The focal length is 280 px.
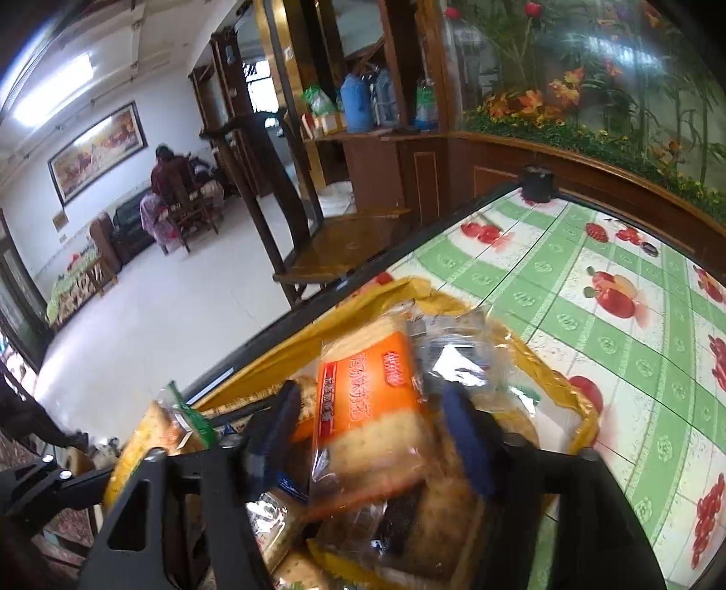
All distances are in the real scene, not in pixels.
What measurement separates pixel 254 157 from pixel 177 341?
4.366ft

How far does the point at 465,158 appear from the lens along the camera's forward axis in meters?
1.090

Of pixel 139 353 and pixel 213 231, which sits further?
pixel 213 231

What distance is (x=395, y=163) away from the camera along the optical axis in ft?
3.964

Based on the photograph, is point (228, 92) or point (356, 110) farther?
point (228, 92)

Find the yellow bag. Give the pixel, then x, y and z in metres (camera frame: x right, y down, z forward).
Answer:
[576,395], at (0.127, 0.051, 0.131)

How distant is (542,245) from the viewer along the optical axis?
304mm

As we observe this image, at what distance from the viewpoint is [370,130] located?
1.291m

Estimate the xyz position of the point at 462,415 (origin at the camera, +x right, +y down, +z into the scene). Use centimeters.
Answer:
(3.1, 3.5, 8.6)

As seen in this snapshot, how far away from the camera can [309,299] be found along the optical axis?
288mm

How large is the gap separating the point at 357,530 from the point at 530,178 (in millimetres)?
516

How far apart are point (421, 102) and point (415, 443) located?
1.444 metres

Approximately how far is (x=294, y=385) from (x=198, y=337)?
1670mm

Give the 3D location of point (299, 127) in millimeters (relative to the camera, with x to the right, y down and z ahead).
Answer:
(-481, -1254, 1557)

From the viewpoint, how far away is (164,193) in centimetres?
201.1

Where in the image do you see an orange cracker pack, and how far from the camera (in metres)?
(370, 408), 0.112 metres

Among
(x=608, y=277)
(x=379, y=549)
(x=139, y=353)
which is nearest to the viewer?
(x=379, y=549)

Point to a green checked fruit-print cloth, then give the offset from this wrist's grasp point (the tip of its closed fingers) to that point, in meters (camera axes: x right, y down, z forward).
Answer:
(590,327), offset (0.207, -0.022, 0.074)

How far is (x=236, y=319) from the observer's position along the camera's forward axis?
1.502 m

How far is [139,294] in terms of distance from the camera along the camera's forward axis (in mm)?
2051
